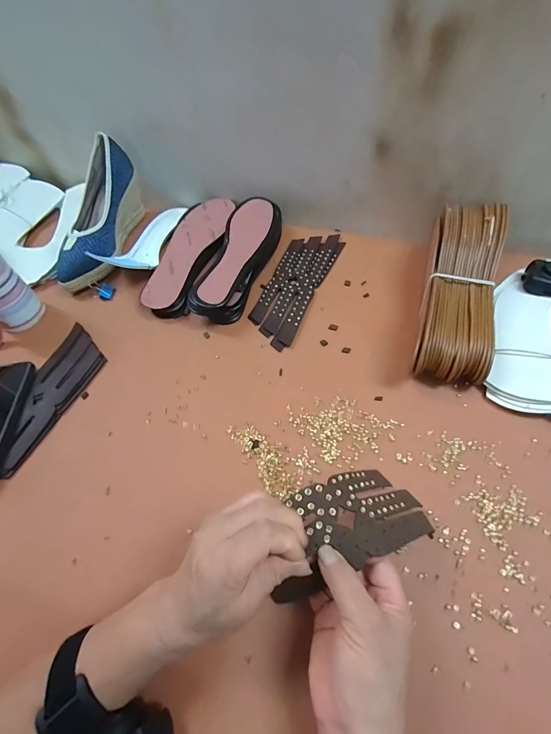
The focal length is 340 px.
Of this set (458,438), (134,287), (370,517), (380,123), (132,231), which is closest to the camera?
(370,517)

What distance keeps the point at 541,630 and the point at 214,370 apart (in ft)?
1.303

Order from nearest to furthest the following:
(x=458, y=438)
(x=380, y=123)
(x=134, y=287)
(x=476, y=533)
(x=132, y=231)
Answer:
(x=476, y=533)
(x=458, y=438)
(x=380, y=123)
(x=134, y=287)
(x=132, y=231)

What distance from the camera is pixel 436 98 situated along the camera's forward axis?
0.396 meters

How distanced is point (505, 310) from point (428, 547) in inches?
12.02

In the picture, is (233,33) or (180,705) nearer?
(180,705)

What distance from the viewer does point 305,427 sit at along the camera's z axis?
1.284 ft

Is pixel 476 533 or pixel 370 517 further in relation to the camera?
pixel 476 533

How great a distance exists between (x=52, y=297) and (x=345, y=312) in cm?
44.3

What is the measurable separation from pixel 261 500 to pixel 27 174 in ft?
2.509

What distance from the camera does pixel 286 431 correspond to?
393 millimetres

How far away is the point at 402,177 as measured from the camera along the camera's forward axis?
0.469 meters

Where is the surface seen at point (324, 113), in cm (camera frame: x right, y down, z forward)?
(7.3, -38.0, 51.6)

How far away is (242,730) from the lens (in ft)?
0.867

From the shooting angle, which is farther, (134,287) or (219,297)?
(134,287)

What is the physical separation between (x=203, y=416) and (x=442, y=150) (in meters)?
0.446

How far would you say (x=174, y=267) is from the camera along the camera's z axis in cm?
51.0

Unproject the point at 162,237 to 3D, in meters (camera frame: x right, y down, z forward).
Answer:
(-0.187, -0.215, 0.570)

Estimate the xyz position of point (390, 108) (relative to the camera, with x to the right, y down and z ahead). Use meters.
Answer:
(0.139, -0.313, 0.415)

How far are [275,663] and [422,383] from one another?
1.023 feet

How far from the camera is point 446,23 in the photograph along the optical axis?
1.133 ft

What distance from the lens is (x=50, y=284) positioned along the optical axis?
0.548 meters

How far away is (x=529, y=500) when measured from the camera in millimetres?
331
